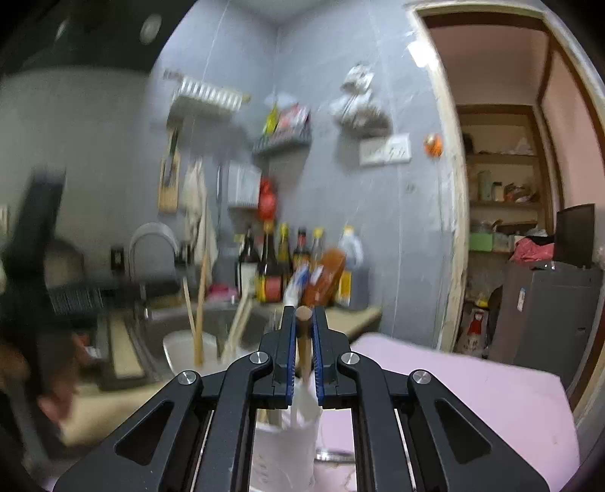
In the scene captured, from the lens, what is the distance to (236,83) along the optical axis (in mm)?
813

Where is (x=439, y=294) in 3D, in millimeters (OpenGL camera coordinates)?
(403, -121, -581)

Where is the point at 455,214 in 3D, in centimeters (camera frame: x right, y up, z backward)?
(43.9, 10.9, -54.3)

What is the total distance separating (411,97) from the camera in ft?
1.864

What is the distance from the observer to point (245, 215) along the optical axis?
93.1cm

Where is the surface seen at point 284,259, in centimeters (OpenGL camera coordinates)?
(-5.4, -2.1, -81.0)

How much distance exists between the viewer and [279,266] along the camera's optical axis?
0.764 m

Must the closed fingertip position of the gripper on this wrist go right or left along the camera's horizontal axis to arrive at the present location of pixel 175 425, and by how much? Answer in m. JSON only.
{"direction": "left", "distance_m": 0.036}

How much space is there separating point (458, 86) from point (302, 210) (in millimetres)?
1881

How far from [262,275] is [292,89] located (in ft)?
2.800

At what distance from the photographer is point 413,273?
630 millimetres

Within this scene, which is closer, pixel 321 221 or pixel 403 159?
pixel 403 159

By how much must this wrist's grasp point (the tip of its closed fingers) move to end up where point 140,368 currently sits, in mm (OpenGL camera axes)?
(-289, -172, -179)

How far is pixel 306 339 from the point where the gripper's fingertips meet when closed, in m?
0.018

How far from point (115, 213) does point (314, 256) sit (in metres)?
0.700

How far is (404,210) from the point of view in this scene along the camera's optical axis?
639mm

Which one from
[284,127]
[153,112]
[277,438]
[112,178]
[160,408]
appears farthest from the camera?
[284,127]

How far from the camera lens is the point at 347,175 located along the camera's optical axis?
0.756 m

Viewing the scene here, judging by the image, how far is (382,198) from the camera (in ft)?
2.230

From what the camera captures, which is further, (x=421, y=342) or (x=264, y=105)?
(x=264, y=105)

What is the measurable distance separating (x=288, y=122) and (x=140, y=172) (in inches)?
22.53

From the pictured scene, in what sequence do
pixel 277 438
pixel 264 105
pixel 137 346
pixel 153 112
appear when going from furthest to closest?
pixel 264 105, pixel 153 112, pixel 137 346, pixel 277 438

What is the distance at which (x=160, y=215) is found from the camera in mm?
668

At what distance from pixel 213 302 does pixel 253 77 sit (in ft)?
3.374

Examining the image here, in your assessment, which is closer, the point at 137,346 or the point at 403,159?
the point at 137,346

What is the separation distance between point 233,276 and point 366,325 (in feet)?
1.765

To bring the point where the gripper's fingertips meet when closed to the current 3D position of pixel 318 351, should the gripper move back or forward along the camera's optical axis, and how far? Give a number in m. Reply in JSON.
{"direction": "back", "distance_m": 0.043}
